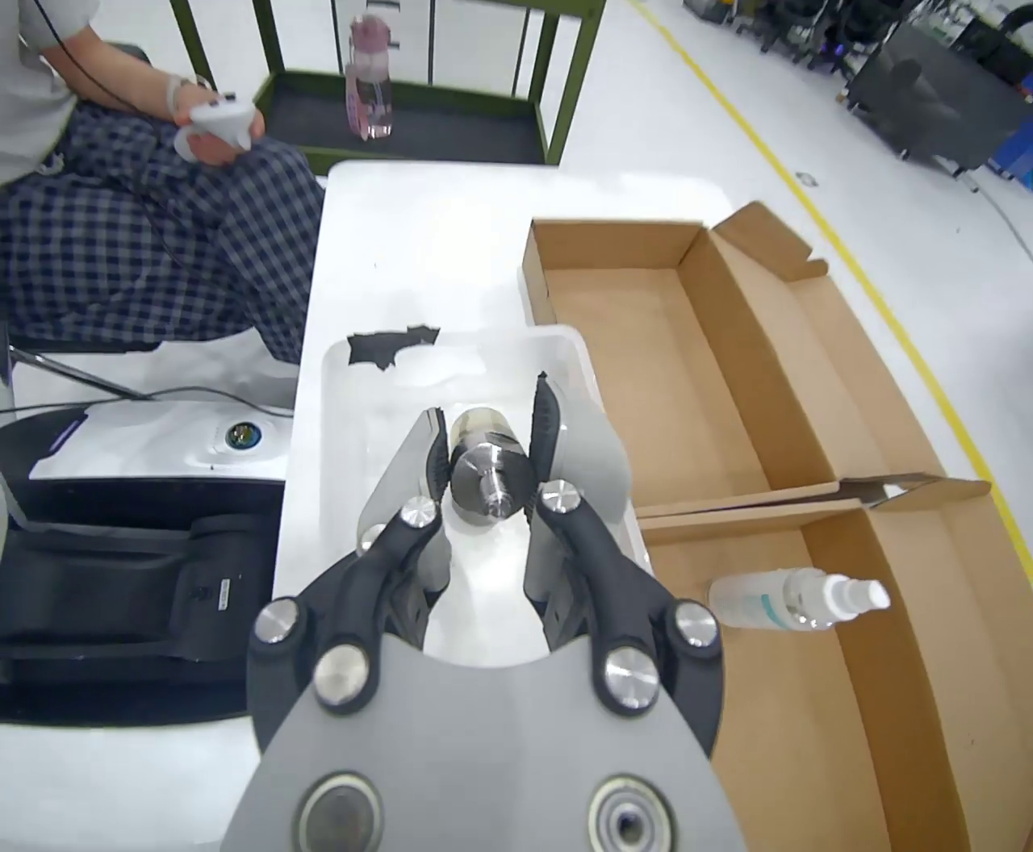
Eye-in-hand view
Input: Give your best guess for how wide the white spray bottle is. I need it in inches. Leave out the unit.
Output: 1.5
